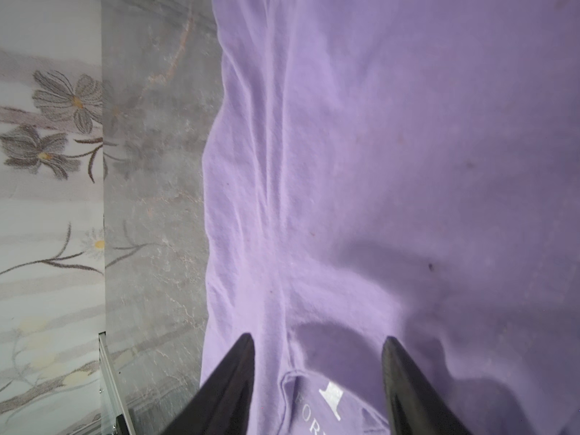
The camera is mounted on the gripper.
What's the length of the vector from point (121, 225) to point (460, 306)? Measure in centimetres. 49.2
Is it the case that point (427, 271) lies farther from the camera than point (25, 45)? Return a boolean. False
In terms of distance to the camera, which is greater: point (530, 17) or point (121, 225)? point (121, 225)
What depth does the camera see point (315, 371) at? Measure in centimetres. 12.6
